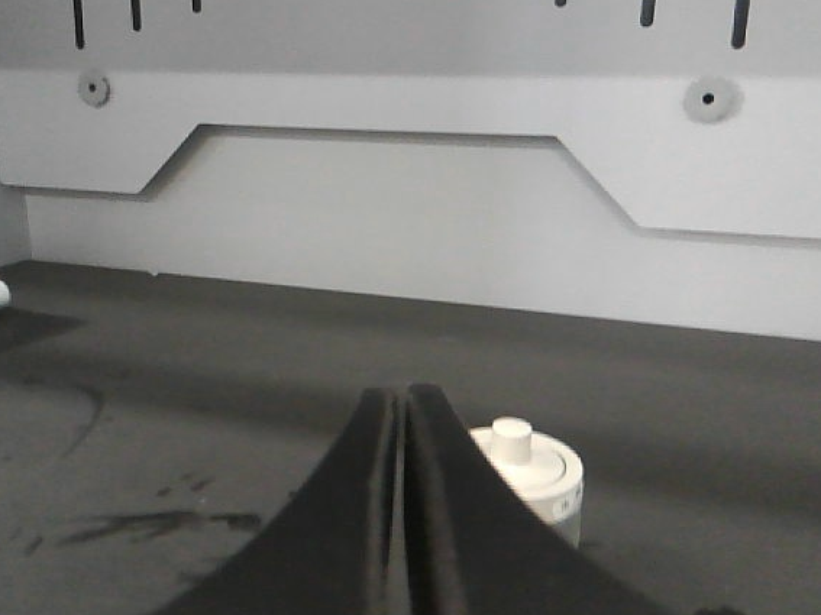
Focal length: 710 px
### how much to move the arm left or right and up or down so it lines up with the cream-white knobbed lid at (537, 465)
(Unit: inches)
right 3.0 inches; down 7.0 inches

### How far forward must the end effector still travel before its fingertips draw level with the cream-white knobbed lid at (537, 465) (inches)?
8.9 inches

